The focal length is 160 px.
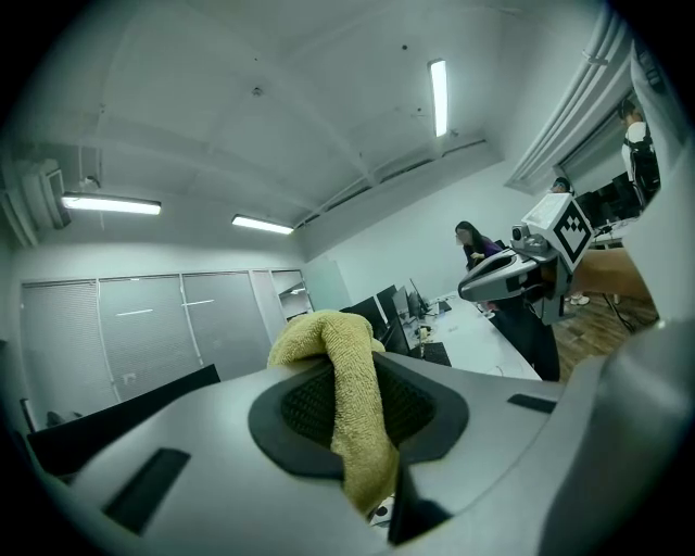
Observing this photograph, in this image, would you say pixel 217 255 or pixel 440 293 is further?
pixel 440 293

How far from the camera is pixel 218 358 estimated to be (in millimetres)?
1769

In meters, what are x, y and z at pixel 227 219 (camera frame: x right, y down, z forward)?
(-2.288, -1.037, 2.636)

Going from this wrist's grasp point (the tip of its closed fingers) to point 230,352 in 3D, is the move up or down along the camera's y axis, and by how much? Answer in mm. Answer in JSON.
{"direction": "down", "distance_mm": 1085}

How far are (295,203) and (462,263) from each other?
349.8 cm

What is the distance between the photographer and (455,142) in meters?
2.489

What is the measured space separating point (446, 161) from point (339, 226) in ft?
9.264

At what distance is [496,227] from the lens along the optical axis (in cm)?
241.1

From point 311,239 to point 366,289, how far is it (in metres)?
1.966

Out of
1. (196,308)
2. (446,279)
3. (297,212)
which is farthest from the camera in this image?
(297,212)

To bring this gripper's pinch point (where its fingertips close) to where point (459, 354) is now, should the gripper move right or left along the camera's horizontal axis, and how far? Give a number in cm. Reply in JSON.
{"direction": "right", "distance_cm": 60.0}

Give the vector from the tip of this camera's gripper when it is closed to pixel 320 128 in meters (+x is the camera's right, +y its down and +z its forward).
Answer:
(-0.354, -1.943, 1.588)

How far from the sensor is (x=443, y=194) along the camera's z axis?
9.284 ft

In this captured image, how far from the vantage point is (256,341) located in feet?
7.816

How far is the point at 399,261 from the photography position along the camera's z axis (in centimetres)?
328.4

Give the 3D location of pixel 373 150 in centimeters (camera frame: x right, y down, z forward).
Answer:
(45.4, -222.1, 251.1)

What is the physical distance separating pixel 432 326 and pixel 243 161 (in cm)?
319.3

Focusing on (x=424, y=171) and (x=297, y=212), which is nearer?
(x=424, y=171)

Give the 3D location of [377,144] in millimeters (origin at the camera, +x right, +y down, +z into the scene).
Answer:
(518, -2258, 2403)

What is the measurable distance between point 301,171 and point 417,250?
2657 mm

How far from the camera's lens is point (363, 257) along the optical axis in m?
3.605

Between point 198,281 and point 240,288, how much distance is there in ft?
2.315

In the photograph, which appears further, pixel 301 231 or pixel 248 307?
pixel 301 231

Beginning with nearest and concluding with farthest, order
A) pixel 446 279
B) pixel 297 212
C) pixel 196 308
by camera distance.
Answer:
pixel 196 308, pixel 446 279, pixel 297 212

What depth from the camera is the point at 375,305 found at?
1409 mm

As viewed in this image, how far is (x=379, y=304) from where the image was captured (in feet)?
5.008

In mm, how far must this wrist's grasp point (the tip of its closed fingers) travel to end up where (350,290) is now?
3645
